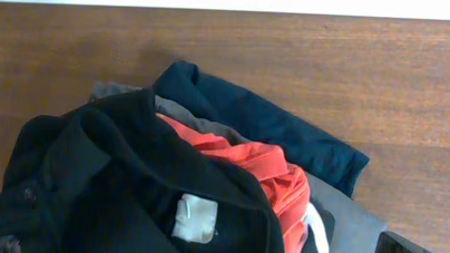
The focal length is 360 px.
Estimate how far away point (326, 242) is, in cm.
29.2
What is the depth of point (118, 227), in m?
0.222
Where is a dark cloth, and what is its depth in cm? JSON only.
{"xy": [218, 101], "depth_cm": 38.9}
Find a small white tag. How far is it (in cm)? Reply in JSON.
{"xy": [196, 212], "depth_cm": 23.3}
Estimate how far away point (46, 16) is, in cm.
45.0
